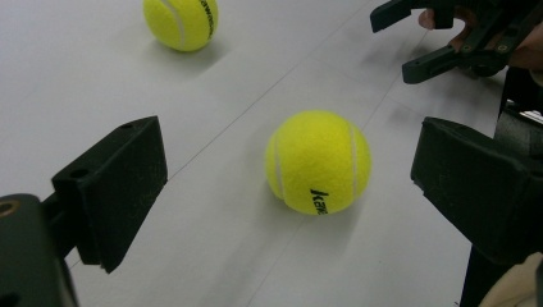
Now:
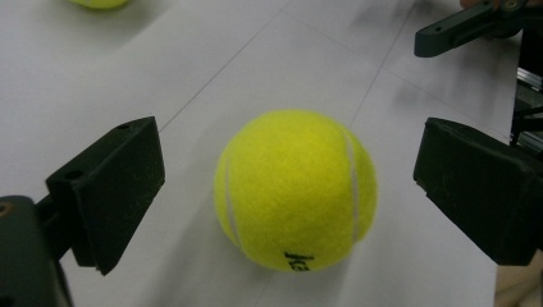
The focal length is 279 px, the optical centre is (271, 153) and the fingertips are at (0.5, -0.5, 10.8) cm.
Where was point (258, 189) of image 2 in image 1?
[296, 149]
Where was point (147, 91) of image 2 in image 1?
[212, 107]
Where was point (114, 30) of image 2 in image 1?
[191, 65]
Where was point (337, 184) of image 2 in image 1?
[343, 147]
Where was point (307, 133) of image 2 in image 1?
[325, 120]
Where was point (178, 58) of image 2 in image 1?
[234, 85]
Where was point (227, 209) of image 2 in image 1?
[276, 164]
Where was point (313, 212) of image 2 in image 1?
[328, 162]
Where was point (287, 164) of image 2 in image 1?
[313, 135]
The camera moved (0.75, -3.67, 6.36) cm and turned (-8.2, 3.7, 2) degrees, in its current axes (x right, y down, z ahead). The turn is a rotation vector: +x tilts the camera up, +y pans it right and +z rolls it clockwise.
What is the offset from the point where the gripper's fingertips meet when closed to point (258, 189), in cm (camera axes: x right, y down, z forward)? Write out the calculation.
In image 1: (296, 149)
Lens distortion: small
Without the rotation = (296, 149) rotated by (8.2, -3.7, -2) degrees = (277, 108)
Disparity in y = 108 - 189 = -81 px
Pixels from centre = 108 - 153 = -45 px
Depth = (focal length · move down - pixels from centre · move ahead) / disparity = (279 · (-3.67) - (-45) · 6.36) / (-81) = (-1023.93 - (-286.2)) / (-81) = -737.73 / (-81) = 9.1 cm
Right of the camera = (x - centre x) · depth / focal length = (258 - 271) · 9.1 / 279 = -0.4 cm
Down from the camera = (y - centre y) · depth / focal length = (189 - 153) · 9.1 / 279 = 1.2 cm
From the fingertips = (right, down, depth) - fingertips = (-0.4, 1.2, 9.1) - (0.5, -0.5, 10.8) = (-0.9, 1.7, -1.7) cm
If I closed now, would that point be between the fingertips? maybe
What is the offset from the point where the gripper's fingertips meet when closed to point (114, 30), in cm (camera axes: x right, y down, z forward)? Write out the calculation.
In image 1: (191, 65)
Lens distortion: small
Without the rotation = (191, 65) rotated by (8.2, -3.7, -2) degrees = (162, 20)
Disparity in x = 162 - 114 = 48 px
Pixels from centre = 162 - 271 = -109 px
Depth = (focal length · move right - pixels from centre · move ahead) / disparity = (279 · 0.75 - (-109) · 6.36) / 48 = (209.25 - (-693.24)) / 48 = 902.49 / 48 = 18.8 cm
Right of the camera ≈ -10.7 cm
Down from the camera ≈ -8.4 cm
From the fingertips = (right, down, depth) - fingertips = (-10.7, -8.4, 18.8) - (0.5, -0.5, 10.8) = (-11.2, -7.9, 8.0) cm
If I closed now, would that point be between the fingertips? no
